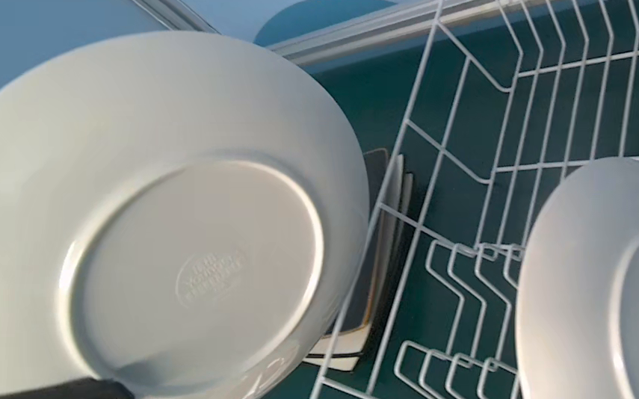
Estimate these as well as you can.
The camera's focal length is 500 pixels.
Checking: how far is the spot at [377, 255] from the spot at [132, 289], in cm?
31.4

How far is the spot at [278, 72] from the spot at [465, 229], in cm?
30.4

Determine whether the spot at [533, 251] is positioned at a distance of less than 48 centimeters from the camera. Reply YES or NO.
YES

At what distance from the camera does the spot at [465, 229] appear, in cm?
49.2

